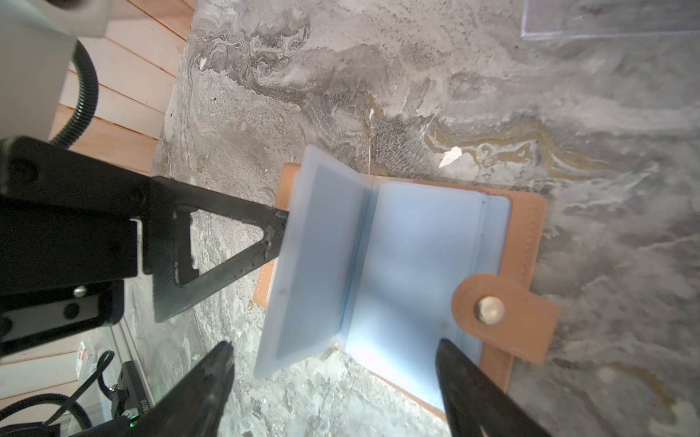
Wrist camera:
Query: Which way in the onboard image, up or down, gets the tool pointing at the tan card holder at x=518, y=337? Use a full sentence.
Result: Aiming the end effector at the tan card holder at x=518, y=337 requires, in the camera image, a move up.
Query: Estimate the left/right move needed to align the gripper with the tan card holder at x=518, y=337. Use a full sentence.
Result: Measured sideways from the fingers, the position of the tan card holder at x=518, y=337 is 63 mm right.
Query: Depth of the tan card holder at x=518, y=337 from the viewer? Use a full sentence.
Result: From the lens, the tan card holder at x=518, y=337 is about 85 mm away.
